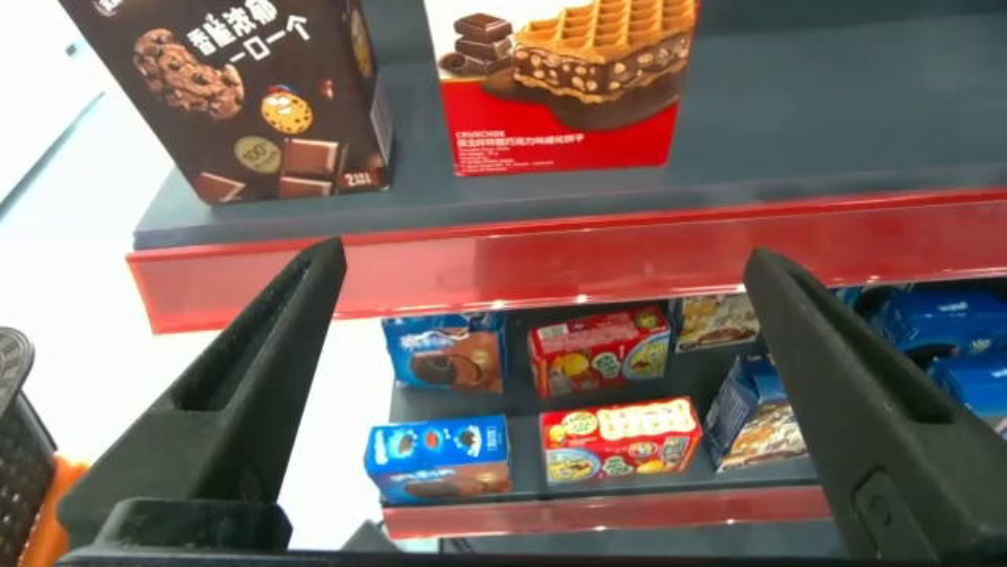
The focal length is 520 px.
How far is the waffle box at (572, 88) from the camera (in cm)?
18.2
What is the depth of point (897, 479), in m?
0.074
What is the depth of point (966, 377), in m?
0.464
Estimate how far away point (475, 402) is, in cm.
53.8
